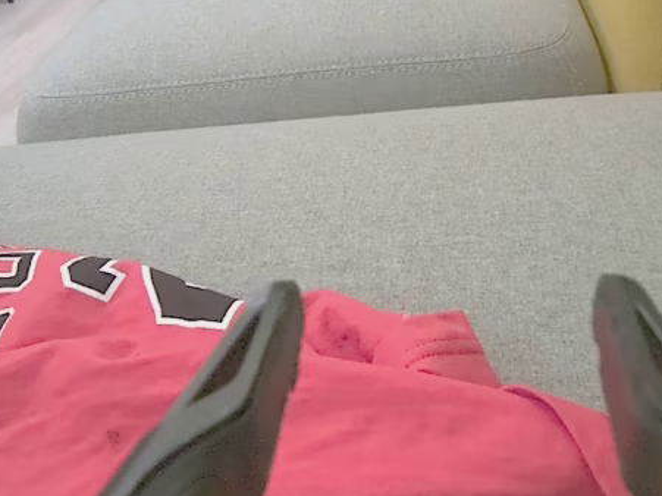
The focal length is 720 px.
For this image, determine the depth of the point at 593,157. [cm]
36.5 centimeters.
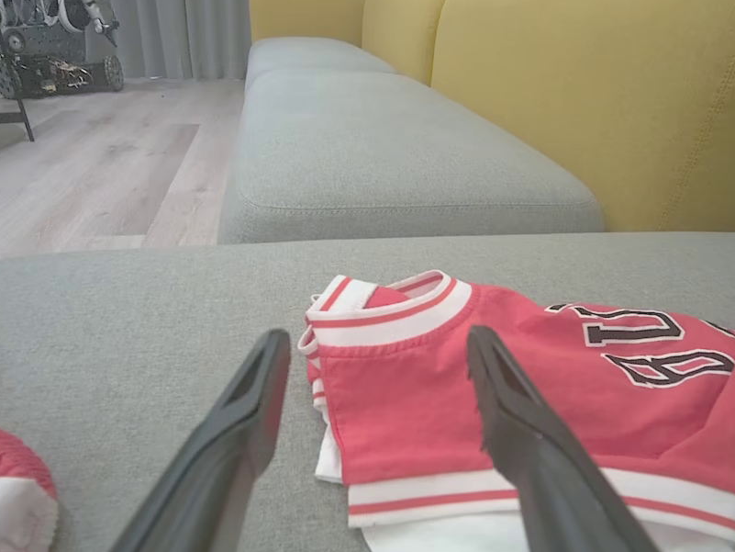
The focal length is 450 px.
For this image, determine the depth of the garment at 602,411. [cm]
19.4 centimeters.
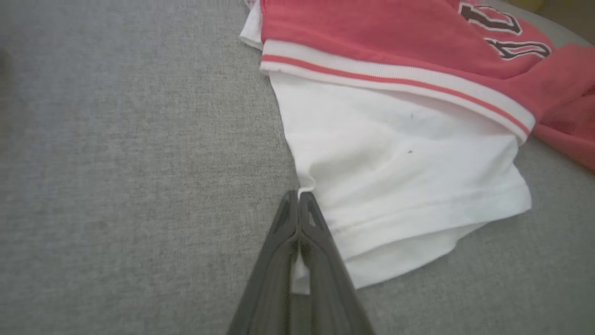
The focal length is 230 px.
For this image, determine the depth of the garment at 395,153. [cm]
11.4 centimeters.
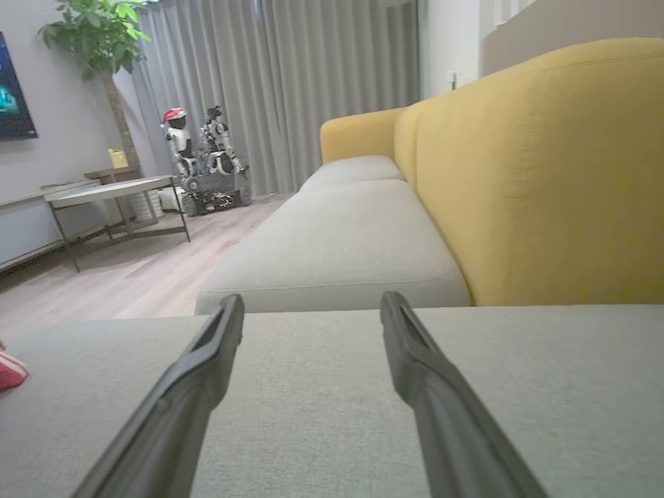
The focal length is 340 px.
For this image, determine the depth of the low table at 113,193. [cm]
193.7 centimeters.
